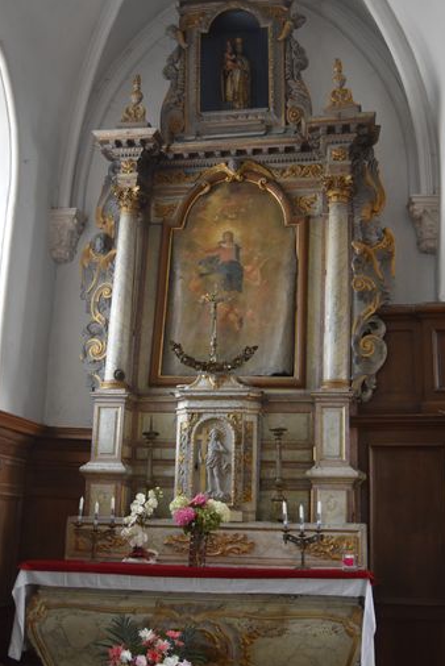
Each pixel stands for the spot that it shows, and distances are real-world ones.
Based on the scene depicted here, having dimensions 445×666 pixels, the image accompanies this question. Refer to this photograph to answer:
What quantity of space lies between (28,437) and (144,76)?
15.1 ft

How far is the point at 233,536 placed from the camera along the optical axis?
7.61 m

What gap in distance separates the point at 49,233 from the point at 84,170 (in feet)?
2.96

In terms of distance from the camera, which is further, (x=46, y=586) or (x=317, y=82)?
(x=317, y=82)

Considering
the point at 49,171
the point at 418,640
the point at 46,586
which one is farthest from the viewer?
the point at 49,171

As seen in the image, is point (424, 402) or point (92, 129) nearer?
point (424, 402)

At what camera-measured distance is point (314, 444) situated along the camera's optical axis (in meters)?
8.09

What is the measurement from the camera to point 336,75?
865 centimetres

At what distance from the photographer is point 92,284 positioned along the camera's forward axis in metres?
9.12

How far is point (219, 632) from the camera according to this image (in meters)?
6.38

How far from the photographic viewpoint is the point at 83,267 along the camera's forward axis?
9325mm

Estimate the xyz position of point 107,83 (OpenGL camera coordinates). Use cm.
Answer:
(-137, 297, -1028)

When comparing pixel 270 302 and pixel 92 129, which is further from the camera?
pixel 92 129

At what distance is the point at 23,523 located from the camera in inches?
341

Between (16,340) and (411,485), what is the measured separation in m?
4.12

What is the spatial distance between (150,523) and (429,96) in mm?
5310

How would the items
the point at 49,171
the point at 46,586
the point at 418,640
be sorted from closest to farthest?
the point at 46,586
the point at 418,640
the point at 49,171

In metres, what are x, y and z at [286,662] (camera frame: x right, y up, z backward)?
(0.46, -2.38, -6.29)

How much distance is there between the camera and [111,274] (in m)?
9.12

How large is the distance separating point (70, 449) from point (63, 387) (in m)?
0.75

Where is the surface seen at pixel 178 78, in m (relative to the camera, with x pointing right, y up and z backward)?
(-0.47, 2.74, -9.31)

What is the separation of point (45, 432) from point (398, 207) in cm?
444

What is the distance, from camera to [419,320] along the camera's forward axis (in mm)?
8592
